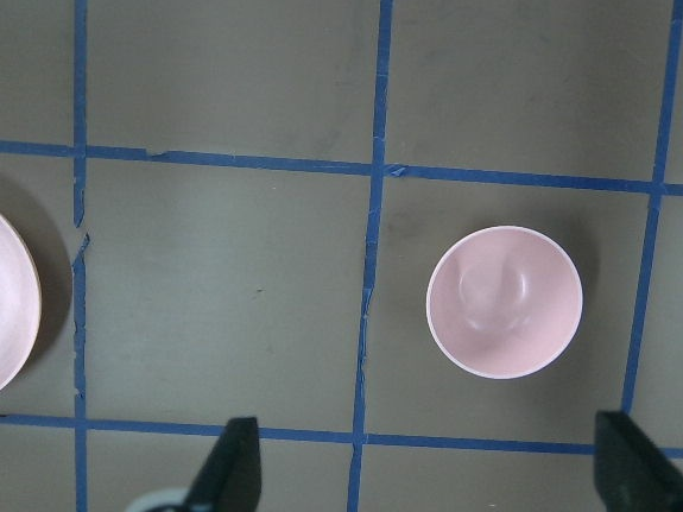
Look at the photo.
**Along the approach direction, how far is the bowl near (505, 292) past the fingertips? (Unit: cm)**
31.1

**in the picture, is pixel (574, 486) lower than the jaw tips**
yes

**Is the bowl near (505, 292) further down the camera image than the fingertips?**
no

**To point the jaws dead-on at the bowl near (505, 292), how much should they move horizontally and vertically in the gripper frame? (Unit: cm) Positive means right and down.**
9.0, 2.9

